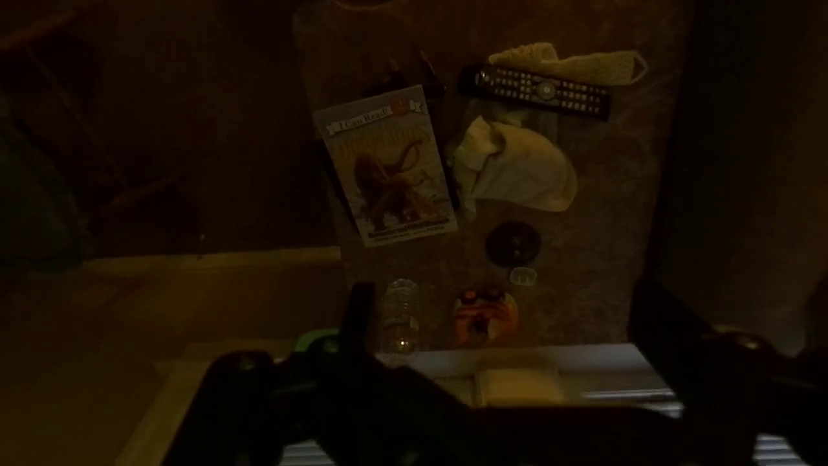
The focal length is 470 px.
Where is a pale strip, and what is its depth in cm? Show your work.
Location: (601, 68)
Opposite edges: (489, 56), (646, 70)
Size in pixels = sqrt((646 - 489)^2 + (70 - 56)^2) = 158 px
Actual size ≈ 21.9 cm
Depth = focal length * actual size / size in pixels = 470 * 21.9 / 158 = 65.1 cm
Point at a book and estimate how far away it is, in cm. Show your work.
Location: (388, 162)
Opposite edges: (366, 98), (403, 241)
Size in pixels = sqrt((403 - 366)^2 + (241 - 98)^2) = 148 px
Actual size ≈ 22.6 cm
Depth = focal length * actual size / size in pixels = 470 * 22.6 / 148 = 71.8 cm
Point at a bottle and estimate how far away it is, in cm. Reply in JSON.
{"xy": [402, 317], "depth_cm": 75.9}
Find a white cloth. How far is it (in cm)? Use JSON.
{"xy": [524, 171], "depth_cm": 68.8}
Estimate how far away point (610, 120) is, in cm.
69.3
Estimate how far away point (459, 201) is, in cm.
73.0
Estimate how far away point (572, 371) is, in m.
1.017
